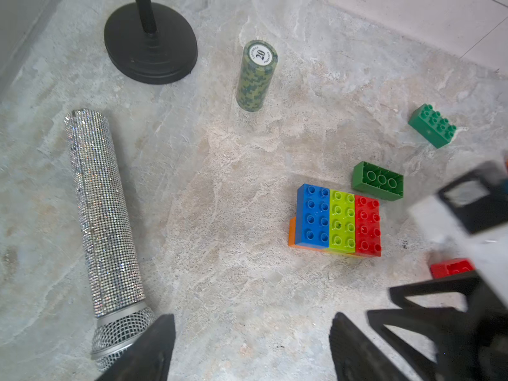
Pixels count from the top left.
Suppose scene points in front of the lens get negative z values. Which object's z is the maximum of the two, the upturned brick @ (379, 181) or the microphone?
the microphone

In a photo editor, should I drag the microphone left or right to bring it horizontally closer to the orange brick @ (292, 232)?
right

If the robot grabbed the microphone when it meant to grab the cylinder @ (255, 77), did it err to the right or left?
left

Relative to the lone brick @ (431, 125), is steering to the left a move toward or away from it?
away from

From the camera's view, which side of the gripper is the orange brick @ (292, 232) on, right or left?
right

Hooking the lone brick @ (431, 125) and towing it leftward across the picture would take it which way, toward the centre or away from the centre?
toward the centre

